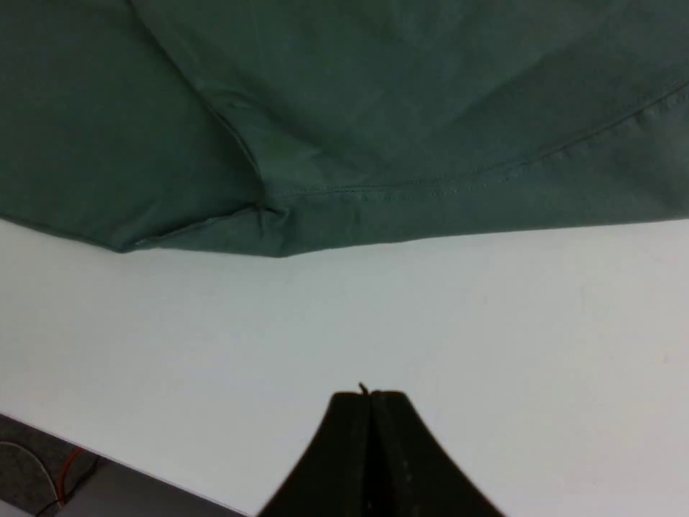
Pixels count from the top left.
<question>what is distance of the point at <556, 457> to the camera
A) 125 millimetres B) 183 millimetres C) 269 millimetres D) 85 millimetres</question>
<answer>C</answer>
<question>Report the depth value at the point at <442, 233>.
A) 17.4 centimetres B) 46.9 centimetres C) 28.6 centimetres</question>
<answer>C</answer>
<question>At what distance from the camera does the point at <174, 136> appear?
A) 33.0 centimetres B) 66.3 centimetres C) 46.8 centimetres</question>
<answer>A</answer>
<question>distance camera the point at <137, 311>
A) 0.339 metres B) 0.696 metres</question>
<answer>A</answer>
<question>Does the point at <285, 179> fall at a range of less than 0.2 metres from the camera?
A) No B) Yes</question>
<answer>A</answer>
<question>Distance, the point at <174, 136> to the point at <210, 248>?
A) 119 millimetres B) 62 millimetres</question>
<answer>B</answer>
